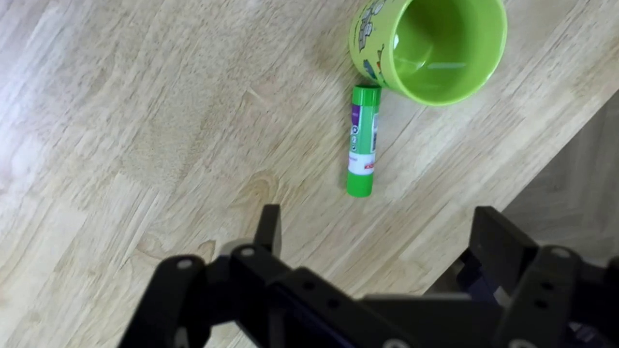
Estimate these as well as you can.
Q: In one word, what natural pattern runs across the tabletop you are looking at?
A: Woodgrain
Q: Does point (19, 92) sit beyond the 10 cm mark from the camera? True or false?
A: true
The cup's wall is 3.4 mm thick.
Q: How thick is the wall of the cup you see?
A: The cup's wall is 3.4 mm thick.
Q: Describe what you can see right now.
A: A green glue stick lies next to a lime-green cup on a light wooden surface, with black gripper fingers at the bottom of the view.
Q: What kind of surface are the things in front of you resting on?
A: They are resting on a light wood-grain tabletop.
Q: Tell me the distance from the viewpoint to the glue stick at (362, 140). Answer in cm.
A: 32.9
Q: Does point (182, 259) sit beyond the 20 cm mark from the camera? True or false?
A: false
